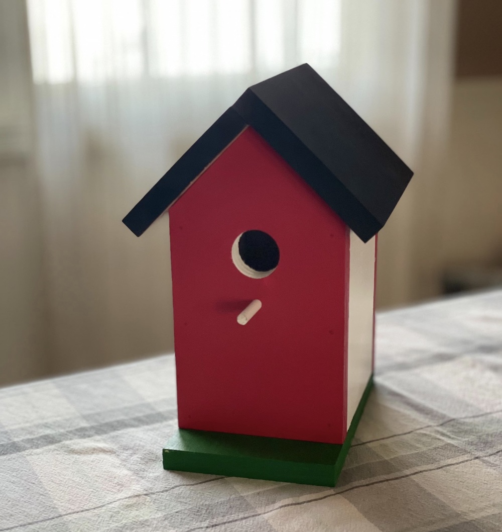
Tell me the width of the red front panel at (292, 300) in the real world.
Around 10.1cm, I'd say.

Give me the width of the circular entrance hole, please.
Around 2.9cm, I'd say.

Would the birdhouse make it through a 23cm-wide passage?
yep

Compute the real length of the birdhouse.
I make the birdhouse about 24.1cm.

